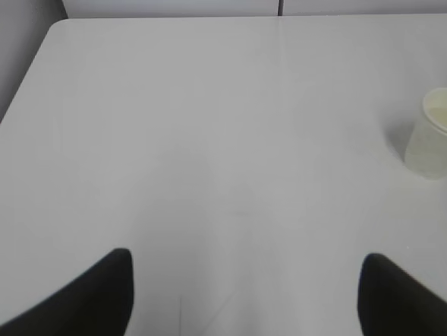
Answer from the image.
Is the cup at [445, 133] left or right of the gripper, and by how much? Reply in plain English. Just about 199 mm to the right.
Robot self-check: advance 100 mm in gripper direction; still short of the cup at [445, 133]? yes
